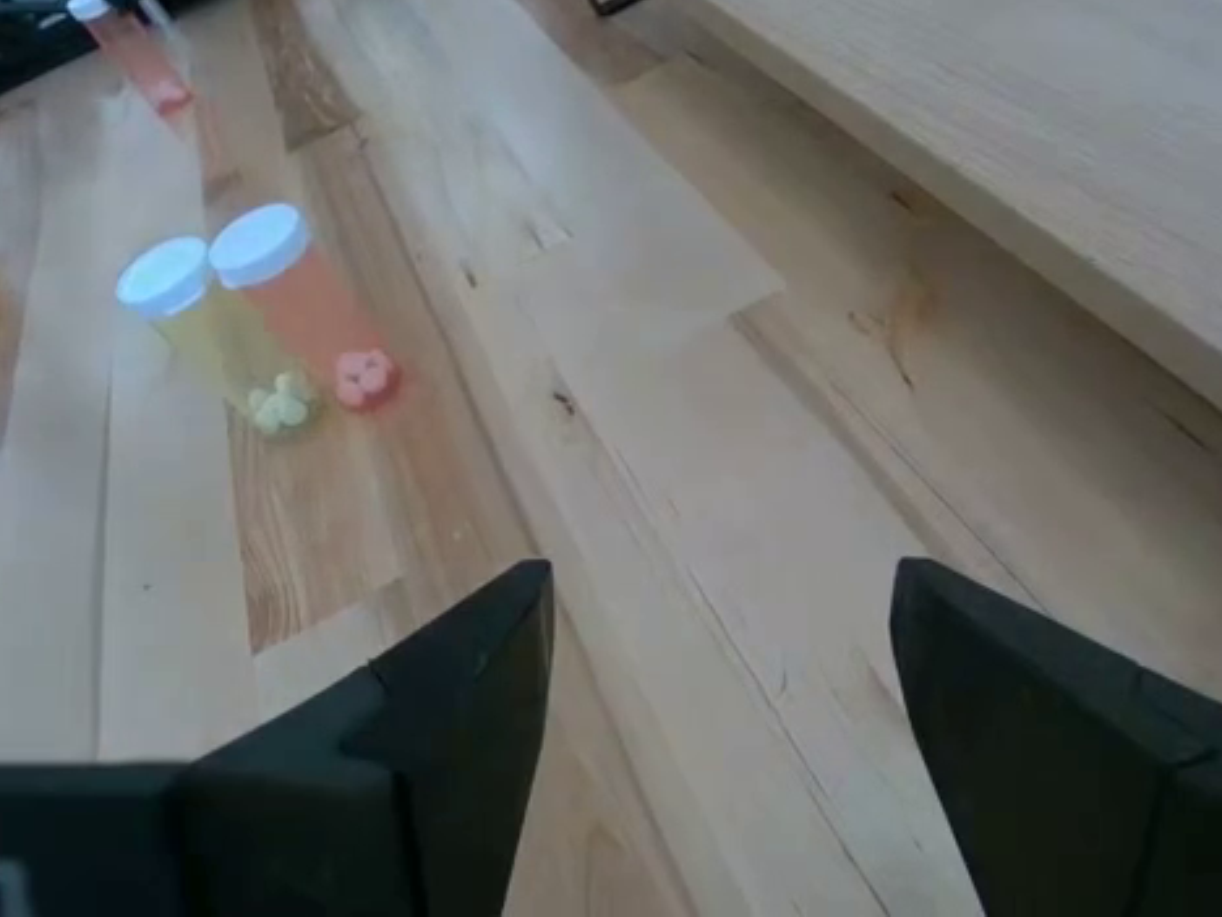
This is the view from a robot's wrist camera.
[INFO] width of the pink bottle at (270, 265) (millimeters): 24
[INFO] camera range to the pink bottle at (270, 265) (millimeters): 220
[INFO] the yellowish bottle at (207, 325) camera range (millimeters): 236
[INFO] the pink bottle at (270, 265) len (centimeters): 6.4
